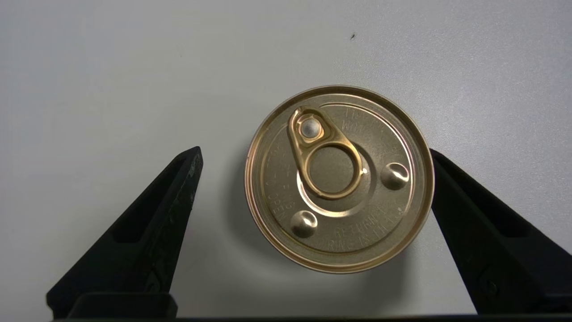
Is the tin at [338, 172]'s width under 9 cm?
Yep
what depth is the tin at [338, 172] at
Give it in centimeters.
10.5 cm
